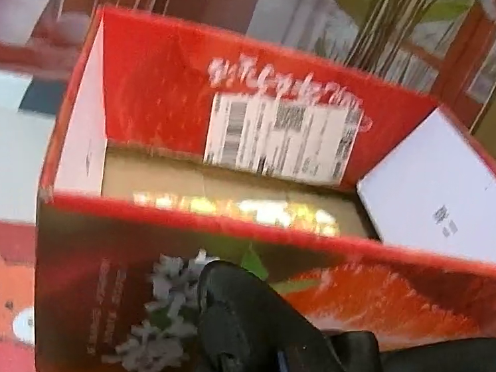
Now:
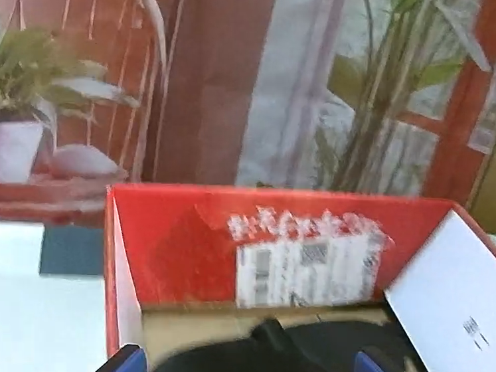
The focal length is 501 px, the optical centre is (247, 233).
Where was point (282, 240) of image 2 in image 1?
[260, 94]
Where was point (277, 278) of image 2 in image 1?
[249, 136]
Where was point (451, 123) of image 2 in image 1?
[452, 64]
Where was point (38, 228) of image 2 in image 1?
[27, 78]
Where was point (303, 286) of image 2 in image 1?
[274, 153]
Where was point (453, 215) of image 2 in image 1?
[437, 113]
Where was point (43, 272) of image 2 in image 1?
[22, 108]
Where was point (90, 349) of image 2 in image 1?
hidden
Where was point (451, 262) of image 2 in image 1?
[429, 157]
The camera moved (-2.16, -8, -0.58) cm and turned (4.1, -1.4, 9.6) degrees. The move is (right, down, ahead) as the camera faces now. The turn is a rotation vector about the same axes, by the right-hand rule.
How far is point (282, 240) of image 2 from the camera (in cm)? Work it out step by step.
In image 1: (260, 94)
Lens distortion: small
Corrected for the turn = (260, 94) rotated by (-4.1, 1.4, -9.6) degrees = (252, 130)
Shift in y = 130 - 240 = -110 px
Pixels from centre = 130 - 233 = -103 px
Depth = (focal length * move down - pixels from centre * move ahead) / shift = (501 * (-8) - (-103) * (-0.58)) / (-110) = (-4008 - 59.74) / (-110) = -4067.74 / (-110) = 37.0 cm
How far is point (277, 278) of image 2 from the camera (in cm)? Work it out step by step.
In image 1: (249, 136)
Lens distortion: small
Corrected for the turn = (249, 136) rotated by (-4.1, 1.4, -9.6) degrees = (248, 173)
Shift in y = 173 - 278 = -105 px
Pixels from centre = 173 - 233 = -60 px
Depth = (focal length * move down - pixels from centre * move ahead) / shift = (501 * (-8) - (-60) * (-0.58)) / (-105) = (-4008 - 34.8) / (-105) = -4042.8 / (-105) = 38.5 cm
